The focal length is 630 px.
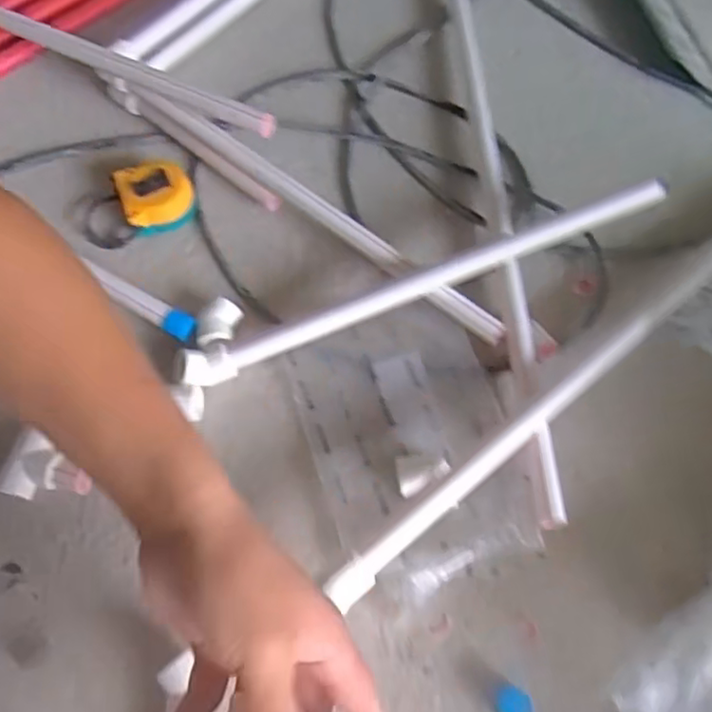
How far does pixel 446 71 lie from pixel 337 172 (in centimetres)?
16.3

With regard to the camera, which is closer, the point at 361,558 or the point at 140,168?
the point at 361,558

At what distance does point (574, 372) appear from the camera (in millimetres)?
495

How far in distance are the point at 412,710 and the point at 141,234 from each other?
465mm

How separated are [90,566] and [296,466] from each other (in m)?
0.174

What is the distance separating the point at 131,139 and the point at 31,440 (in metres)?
0.328

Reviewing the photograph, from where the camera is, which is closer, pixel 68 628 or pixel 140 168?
pixel 68 628

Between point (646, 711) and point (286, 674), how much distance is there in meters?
0.238

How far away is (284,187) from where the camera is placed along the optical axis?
576 mm

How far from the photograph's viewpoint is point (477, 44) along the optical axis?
680 mm

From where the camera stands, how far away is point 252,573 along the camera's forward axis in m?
0.276

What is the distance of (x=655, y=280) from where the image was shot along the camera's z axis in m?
0.570

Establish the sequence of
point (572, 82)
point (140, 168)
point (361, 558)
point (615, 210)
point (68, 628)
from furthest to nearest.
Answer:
point (572, 82)
point (140, 168)
point (615, 210)
point (68, 628)
point (361, 558)

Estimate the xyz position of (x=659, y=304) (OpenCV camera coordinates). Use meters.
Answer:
(0.255, -0.044, 0.532)

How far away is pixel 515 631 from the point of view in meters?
0.461

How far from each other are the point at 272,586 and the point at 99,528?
0.896ft

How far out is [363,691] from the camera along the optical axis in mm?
320

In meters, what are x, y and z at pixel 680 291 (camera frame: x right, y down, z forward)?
(0.278, -0.055, 0.543)

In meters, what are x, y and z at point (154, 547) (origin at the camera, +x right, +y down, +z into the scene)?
(-0.099, 0.094, 0.311)

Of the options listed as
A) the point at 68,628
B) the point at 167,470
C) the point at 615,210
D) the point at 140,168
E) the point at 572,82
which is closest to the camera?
the point at 167,470

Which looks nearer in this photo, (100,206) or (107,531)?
(107,531)

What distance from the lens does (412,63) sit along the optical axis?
0.674 metres

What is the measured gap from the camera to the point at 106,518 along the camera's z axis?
19.81 inches
